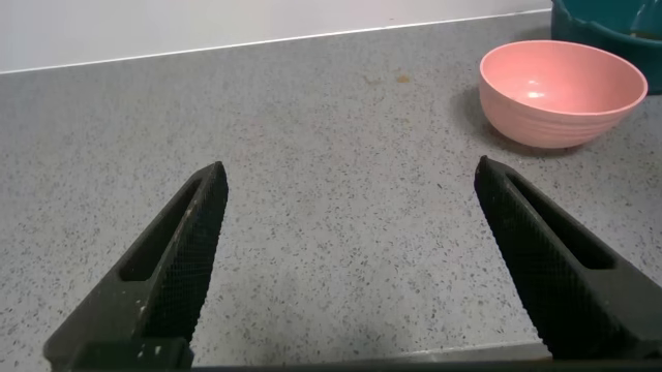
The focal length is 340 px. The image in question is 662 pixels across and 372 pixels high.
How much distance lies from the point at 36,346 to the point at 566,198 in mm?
464

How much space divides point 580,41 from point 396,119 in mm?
246

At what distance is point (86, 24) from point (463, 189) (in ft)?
2.138

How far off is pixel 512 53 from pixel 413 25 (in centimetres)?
26.8

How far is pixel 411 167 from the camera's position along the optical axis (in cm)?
35.5

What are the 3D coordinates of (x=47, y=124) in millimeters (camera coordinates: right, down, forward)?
(-395, -86, 471)

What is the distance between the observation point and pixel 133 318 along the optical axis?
0.211 feet

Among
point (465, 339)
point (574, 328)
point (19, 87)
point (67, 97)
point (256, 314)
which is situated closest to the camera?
point (574, 328)

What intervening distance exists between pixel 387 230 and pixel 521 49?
281 millimetres

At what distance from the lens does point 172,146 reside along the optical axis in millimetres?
411

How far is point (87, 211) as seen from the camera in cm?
34.5

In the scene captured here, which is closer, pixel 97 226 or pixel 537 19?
pixel 97 226

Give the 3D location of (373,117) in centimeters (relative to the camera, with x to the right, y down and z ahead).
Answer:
(6.2, -8.5, 42.3)

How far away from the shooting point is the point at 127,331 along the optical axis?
62 millimetres

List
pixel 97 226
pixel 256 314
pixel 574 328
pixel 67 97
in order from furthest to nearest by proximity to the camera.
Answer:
pixel 67 97 → pixel 97 226 → pixel 256 314 → pixel 574 328

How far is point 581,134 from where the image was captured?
317mm

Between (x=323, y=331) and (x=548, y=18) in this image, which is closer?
(x=323, y=331)

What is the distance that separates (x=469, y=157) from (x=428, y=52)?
0.252m

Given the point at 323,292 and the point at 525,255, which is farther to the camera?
the point at 323,292

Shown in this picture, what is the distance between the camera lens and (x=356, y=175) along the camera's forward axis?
0.353 metres

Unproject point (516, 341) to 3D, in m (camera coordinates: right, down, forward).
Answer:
(0.133, 0.109, 0.229)

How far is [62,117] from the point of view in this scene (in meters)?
0.481

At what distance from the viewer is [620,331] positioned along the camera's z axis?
6.2 cm
